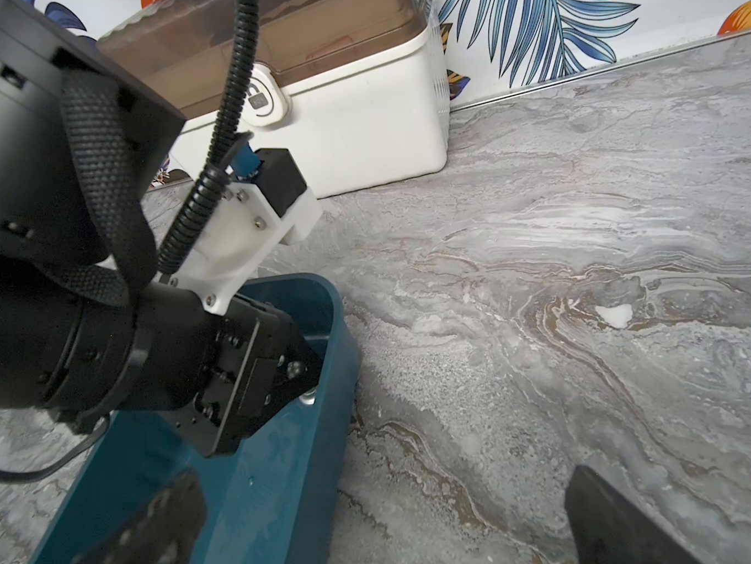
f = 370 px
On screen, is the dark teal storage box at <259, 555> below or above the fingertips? below
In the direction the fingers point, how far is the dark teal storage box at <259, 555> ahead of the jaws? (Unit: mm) 71
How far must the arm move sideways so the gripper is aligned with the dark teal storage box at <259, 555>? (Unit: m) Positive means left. 0.082
